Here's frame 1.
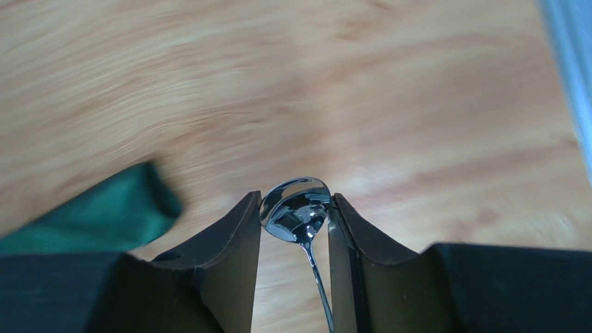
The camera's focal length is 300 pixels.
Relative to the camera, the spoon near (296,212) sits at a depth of 14 cm.
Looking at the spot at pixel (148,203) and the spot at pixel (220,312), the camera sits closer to the spot at pixel (220,312).
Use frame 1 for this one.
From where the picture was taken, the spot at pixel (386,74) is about 29 cm away.
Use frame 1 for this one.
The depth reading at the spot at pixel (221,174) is 32 cm.
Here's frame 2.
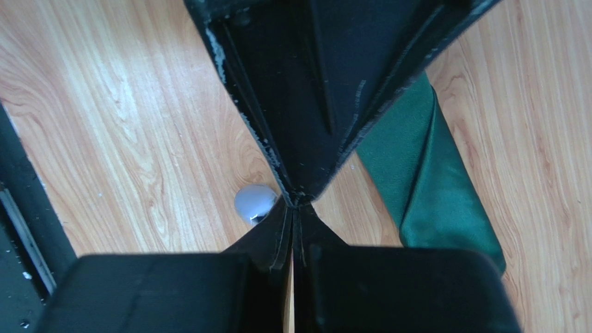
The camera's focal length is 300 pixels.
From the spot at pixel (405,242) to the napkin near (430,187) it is 6 cm.
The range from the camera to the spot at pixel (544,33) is 28 cm.
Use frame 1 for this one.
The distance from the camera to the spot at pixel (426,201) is 30 cm.
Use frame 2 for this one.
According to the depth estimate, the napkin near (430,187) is 27 cm from the camera.
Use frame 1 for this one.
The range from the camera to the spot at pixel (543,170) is 28 cm.
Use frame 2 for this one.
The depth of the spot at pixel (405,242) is 27 cm.
